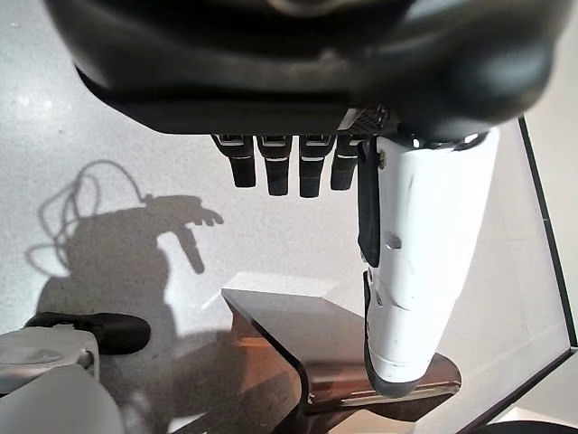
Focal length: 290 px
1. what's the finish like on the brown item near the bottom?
It's smooth and glossy, with light reflecting off it.
2. Which object, the spot near (307, 335) or the spot at pixel (186, 236), has more distance to the camera?
spot at pixel (186, 236)
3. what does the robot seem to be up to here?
Unclear, nothing visibly being held
4. Determine whether the spot at pixel (247, 226) is located at a distance greater than 100 centimeters from the camera.
no
5. Would you say the spot at pixel (219, 357) sits under 30 centimeters away from the camera?
no
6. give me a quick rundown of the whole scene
A robot hand with black fingers and a white thumb-like part reaches in from the top, over a pale grey surface. Below it is a glossy brown piece with a curved edge, and a white and black robot part sits at the lower left. A dark shadow of what looks like a robot falls across the surface on the left.
7. How far does the camera sit from the spot at pixel (116, 192) in cm?
54.3
